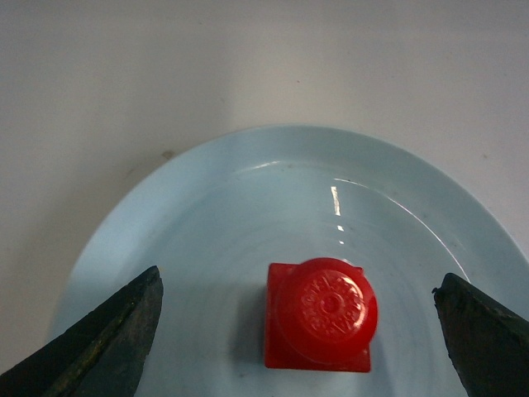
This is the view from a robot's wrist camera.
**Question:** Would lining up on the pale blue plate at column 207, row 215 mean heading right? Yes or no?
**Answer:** No.

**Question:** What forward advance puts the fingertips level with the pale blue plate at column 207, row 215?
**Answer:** The pale blue plate at column 207, row 215: 5.0 cm.

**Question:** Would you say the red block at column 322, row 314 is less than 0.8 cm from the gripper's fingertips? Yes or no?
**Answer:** No.

